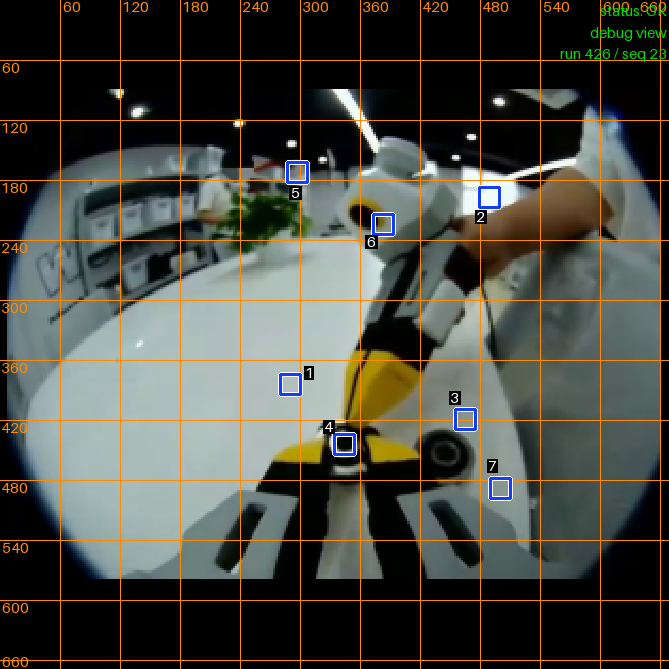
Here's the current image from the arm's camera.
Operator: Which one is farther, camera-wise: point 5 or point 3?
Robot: point 5
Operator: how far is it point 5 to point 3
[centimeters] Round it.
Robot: 464 cm
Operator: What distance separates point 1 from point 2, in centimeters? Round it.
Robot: 551 cm
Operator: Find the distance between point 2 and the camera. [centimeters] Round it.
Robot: 320 cm
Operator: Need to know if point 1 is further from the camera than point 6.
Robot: yes
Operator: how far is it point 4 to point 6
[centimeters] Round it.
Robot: 14 cm
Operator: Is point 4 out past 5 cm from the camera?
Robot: yes
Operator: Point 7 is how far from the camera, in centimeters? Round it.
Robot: 9 cm
